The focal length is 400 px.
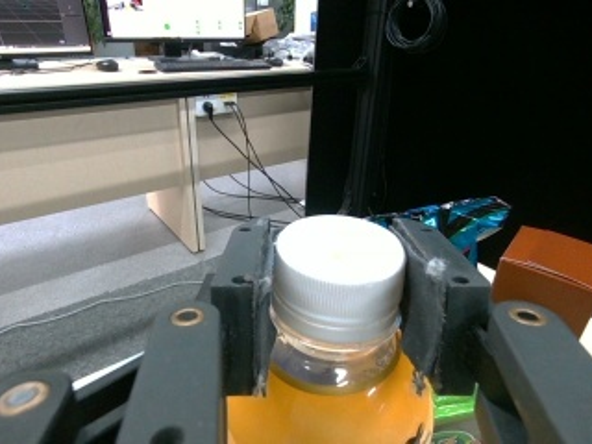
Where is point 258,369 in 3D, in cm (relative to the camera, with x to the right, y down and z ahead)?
(-0.7, 2.9, 7.9)

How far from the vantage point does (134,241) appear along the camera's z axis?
1783mm

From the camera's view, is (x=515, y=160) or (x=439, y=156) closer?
(x=515, y=160)

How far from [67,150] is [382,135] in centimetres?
101.3

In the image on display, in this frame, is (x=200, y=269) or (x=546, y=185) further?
(x=200, y=269)

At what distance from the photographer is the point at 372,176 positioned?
55.58 inches

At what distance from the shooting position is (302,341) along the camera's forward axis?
0.082 meters

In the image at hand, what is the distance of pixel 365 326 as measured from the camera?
0.080m

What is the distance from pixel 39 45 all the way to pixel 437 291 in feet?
5.712

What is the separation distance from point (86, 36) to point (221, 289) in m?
1.739

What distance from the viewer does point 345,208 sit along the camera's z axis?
149.0 cm

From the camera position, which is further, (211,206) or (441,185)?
(211,206)

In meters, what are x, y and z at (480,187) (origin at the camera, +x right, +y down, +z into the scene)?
(0.542, -0.101, 1.175)

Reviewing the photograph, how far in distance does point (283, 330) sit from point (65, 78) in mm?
1426

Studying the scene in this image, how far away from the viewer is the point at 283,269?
0.082 metres

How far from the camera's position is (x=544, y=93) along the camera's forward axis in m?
0.981

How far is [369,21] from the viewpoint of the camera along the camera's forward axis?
1206 millimetres

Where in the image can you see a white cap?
[337, 271]
